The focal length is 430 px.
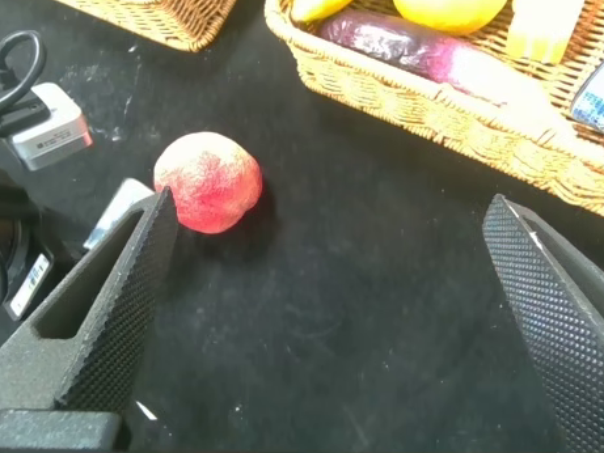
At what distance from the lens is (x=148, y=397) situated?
1.022ft

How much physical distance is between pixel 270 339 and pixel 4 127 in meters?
0.200

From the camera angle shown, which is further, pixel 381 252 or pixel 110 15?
pixel 110 15

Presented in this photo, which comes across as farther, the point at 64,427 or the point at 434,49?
the point at 434,49

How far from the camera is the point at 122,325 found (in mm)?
91

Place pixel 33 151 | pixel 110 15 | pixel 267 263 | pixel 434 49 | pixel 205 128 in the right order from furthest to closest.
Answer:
pixel 110 15 → pixel 205 128 → pixel 267 263 → pixel 434 49 → pixel 33 151

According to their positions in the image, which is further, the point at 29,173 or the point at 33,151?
the point at 29,173

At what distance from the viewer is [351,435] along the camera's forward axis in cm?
25.9

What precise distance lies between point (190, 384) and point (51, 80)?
1.129 feet

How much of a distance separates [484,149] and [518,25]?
3.06 inches

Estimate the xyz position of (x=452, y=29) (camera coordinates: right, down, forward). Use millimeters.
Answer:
(97, -126, 273)

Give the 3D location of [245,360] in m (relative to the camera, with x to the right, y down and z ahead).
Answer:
(-0.039, 0.093, 0.293)

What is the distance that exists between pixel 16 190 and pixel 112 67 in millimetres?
201

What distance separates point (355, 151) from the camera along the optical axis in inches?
11.96

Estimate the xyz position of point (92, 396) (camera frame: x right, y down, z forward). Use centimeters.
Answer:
(-3.9, 3.2, 7.9)

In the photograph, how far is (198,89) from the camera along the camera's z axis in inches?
14.40

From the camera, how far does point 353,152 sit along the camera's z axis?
304 millimetres

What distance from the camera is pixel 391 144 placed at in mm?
296

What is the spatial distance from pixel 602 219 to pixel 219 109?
280 millimetres

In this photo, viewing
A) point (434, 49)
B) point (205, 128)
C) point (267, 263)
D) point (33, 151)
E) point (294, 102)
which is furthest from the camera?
point (205, 128)

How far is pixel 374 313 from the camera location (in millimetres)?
272

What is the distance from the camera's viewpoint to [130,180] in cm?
36.4

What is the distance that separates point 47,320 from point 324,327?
213mm
